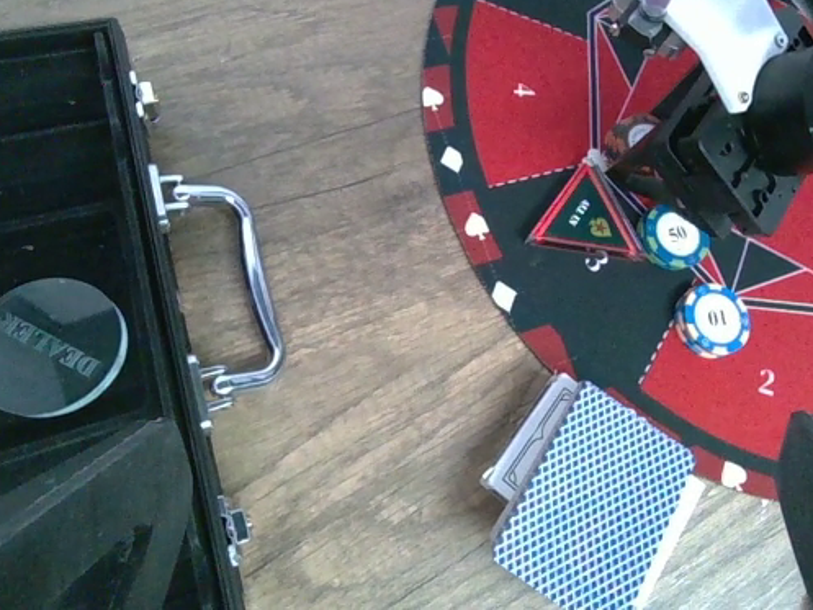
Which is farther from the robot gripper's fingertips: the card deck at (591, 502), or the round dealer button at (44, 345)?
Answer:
the round dealer button
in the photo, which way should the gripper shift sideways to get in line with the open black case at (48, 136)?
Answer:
left
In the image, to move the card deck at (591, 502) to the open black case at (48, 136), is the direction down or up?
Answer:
up
